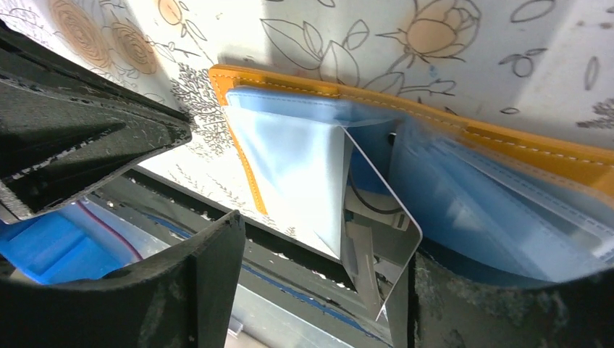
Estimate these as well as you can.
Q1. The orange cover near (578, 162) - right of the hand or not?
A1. yes

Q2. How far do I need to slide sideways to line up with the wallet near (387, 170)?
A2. Should be 1.0 in to the right.

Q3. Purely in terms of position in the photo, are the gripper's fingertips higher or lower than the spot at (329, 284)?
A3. The gripper's fingertips are higher in the photo.

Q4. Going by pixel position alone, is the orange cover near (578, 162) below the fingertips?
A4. No.

